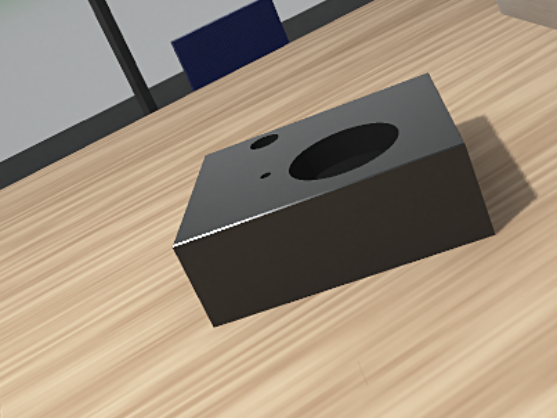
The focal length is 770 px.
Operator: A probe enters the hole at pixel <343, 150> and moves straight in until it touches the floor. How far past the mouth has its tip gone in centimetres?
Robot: 1.3 centimeters
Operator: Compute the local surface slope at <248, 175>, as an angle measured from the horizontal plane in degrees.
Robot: 0°
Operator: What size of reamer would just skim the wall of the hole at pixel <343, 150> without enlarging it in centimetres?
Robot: 4.6 centimeters
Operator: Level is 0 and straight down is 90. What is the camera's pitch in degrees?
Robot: 22°
